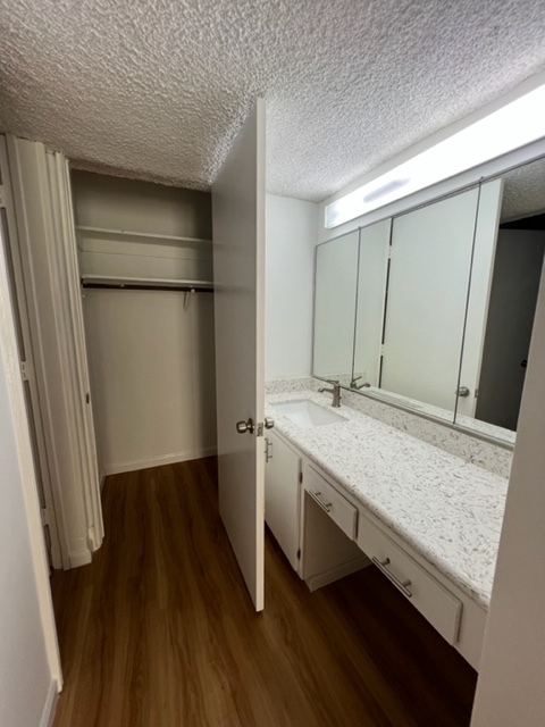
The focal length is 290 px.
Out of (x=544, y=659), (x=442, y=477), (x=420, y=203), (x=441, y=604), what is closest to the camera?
(x=544, y=659)

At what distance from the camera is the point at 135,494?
220 cm

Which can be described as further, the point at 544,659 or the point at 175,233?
the point at 175,233

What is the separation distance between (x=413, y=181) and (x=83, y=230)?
208 cm

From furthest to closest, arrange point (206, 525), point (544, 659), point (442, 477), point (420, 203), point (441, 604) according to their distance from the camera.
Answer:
point (206, 525), point (420, 203), point (442, 477), point (441, 604), point (544, 659)

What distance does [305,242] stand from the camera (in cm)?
216

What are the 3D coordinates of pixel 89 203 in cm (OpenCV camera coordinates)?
(-138, -120, 217)

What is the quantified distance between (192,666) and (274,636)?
0.34 meters

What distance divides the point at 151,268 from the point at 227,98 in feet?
5.19

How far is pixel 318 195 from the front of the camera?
2.03 m

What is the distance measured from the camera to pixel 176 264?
2.45 m

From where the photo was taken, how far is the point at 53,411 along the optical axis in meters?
1.48

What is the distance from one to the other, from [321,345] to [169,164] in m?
1.47

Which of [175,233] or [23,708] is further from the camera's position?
[175,233]

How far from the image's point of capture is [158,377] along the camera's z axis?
2.52m

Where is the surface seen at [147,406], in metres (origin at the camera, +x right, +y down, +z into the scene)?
(-1.10, 0.37, 2.52)

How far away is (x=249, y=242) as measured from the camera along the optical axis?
3.67ft

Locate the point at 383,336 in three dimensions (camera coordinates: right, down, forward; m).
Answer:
(0.67, -0.16, 1.73)

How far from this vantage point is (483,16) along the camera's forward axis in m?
0.76

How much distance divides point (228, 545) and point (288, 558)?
395 millimetres

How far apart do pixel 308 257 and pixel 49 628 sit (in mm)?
2356

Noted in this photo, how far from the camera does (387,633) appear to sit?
129cm

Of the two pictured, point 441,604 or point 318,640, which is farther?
point 318,640
